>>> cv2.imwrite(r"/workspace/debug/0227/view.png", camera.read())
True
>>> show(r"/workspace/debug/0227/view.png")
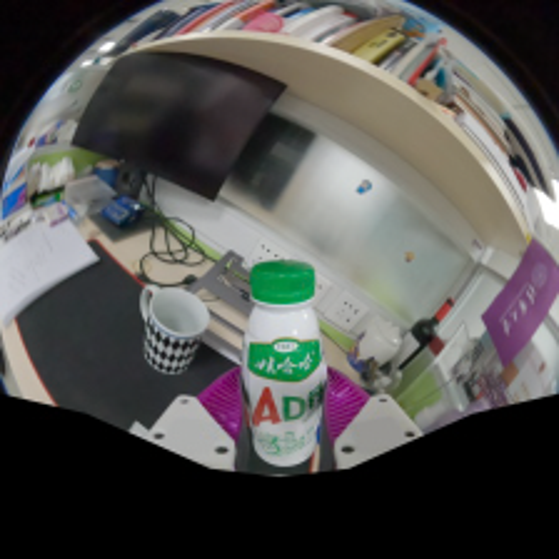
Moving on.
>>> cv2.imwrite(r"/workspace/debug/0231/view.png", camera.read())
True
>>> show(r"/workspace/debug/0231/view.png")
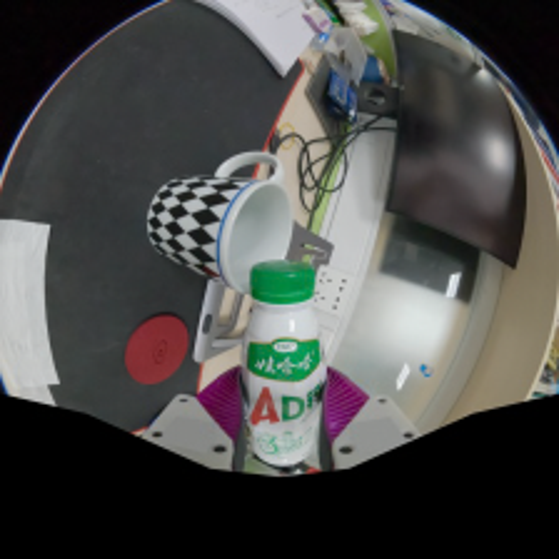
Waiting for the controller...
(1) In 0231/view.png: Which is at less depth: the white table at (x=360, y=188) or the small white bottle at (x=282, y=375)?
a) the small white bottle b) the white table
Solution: a)
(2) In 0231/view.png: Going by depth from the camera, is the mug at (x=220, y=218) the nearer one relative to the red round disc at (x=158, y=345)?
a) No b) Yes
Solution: b)
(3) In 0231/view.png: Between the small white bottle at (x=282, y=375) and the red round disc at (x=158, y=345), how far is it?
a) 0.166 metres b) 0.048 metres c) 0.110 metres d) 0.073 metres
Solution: a)
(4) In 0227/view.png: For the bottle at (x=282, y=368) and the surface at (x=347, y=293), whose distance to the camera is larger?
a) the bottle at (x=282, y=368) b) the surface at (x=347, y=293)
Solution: b)
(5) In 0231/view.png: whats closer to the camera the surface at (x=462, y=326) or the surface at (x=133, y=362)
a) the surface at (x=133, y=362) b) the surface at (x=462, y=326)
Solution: a)
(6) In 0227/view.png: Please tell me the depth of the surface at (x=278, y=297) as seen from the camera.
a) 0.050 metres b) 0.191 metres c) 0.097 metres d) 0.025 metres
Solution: c)
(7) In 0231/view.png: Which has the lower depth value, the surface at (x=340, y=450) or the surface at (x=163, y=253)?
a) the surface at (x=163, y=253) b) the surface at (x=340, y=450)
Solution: b)
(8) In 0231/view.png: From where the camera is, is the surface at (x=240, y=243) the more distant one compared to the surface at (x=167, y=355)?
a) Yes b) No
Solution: b)
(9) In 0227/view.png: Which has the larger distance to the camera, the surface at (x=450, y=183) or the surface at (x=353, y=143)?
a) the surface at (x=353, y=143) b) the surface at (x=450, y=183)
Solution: a)
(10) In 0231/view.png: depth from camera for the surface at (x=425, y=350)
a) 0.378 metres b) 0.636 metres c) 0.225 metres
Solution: a)
